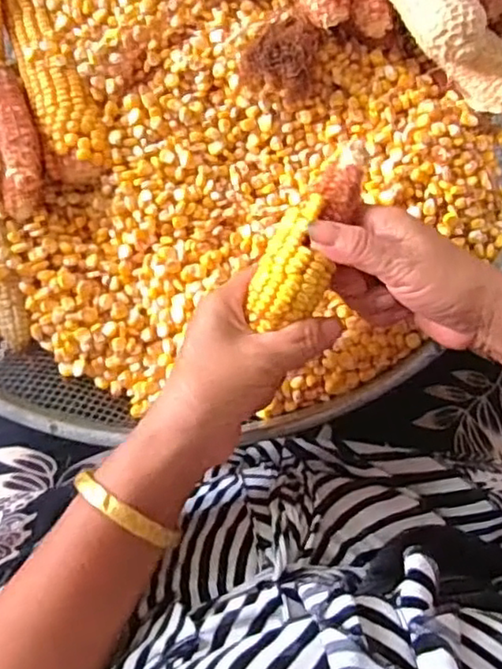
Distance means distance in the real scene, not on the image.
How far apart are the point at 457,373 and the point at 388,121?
189 millimetres

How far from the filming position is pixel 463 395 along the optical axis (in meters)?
0.447

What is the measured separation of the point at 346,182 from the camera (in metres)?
0.346

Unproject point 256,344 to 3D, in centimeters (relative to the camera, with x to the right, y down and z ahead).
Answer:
(0.4, 0.4, 33.3)

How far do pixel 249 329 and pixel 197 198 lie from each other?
14.3 centimetres

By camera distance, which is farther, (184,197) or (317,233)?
(184,197)

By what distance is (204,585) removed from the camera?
1.114 ft

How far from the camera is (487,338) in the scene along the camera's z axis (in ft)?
1.122

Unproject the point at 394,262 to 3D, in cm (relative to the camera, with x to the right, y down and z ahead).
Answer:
(7.6, -3.9, 32.5)

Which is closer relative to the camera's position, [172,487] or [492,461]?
[172,487]

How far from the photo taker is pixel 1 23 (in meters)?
0.461

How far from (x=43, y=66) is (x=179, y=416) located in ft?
0.954

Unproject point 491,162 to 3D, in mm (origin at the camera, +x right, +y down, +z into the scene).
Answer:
(172, -123, 423)

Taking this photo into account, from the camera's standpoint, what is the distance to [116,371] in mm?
434

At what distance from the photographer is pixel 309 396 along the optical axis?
1.362 ft

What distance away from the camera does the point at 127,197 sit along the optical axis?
1.451ft

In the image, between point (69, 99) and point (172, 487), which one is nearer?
point (172, 487)

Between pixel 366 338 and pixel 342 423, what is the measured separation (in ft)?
0.316

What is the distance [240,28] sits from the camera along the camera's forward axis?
434 mm

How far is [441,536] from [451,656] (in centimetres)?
12.8

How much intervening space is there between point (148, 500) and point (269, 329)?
0.341 feet
